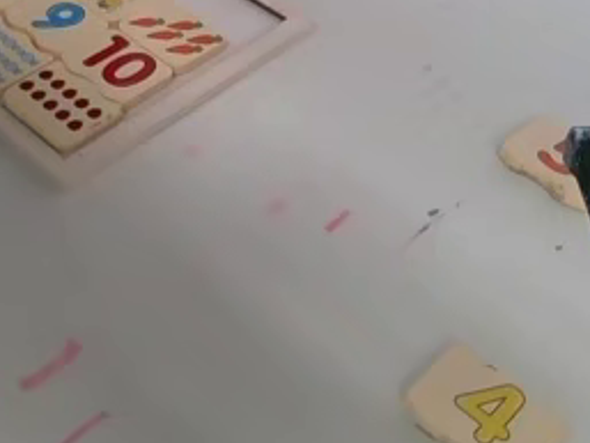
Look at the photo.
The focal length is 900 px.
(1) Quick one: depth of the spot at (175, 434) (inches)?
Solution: approx. 9.2 in
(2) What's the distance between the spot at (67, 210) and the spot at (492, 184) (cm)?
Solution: approx. 13.9 cm
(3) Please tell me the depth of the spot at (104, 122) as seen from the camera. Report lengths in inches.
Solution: approx. 11.6 in
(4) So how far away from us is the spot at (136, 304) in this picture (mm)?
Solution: approx. 256 mm
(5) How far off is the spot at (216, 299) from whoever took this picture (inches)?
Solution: approx. 10.3 in
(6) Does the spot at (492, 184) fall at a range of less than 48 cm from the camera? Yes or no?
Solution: yes
